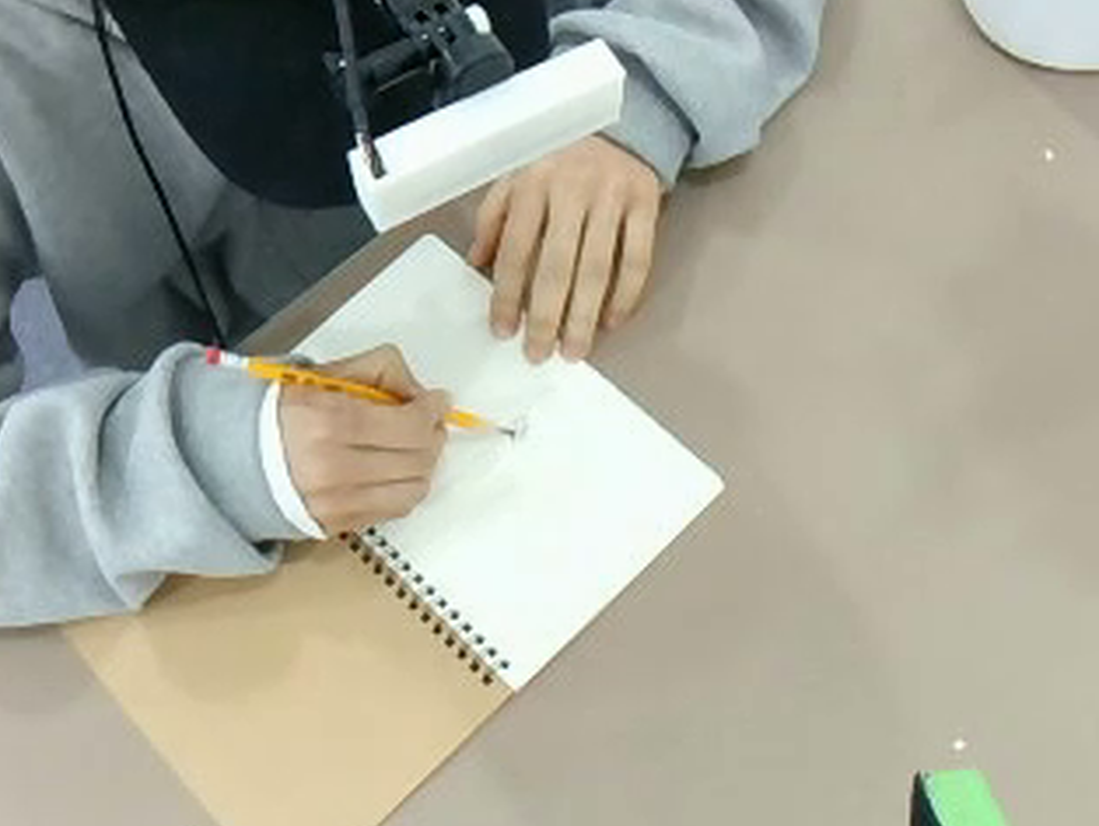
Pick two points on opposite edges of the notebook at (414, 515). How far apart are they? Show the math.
Real span: about 27.1 cm
Opposite edges: (169, 761), (565, 365)
Apparent span = sqrt((565 - 169)^2 + (761 - 365)^2) = 560 px
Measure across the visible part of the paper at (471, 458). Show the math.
Real span: about 12.5 cm
Opposite edges: (386, 540), (571, 364)
Apparent span = sqrt((571 - 386)^2 + (540 - 364)^2) = 255 px
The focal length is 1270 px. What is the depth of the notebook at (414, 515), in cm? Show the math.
Distance = focal length * real span / apparent span = 1270 * 27.1 / 560 = 61.5 cm
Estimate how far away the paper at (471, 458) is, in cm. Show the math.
Distance = focal length * real span / apparent span = 1270 * 12.5 / 255 = 62.3 cm
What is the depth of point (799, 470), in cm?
58.5
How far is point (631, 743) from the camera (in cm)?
54.9
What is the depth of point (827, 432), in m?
0.591
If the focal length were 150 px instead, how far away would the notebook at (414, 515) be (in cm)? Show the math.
Distance = focal length * real span / apparent span = 150 * 27.1 / 560 = 7.3 cm
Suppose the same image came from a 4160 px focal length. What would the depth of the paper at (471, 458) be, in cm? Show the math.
Distance = focal length * real span / apparent span = 4160 * 12.5 / 255 = 203.9 cm
